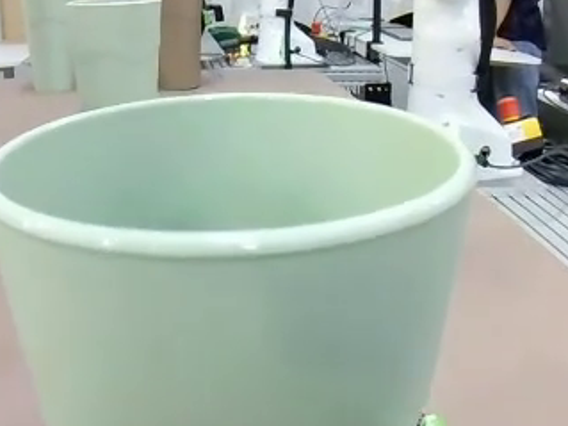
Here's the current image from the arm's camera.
Q1. depth of the spot at 284,300
Give it in cm. Number only.
A1. 6.9

Q2. Quick check: how far is the spot at 284,300 from the spot at 280,114 in cm? Number only.
A2. 6.8

Q3. How far is it from the spot at 193,268 over to the spot at 444,213 in cm? Number only.
A3. 3.2

Q4. Report the depth value at the spot at 373,328. Give it in cm. Number only.
A4. 7.7

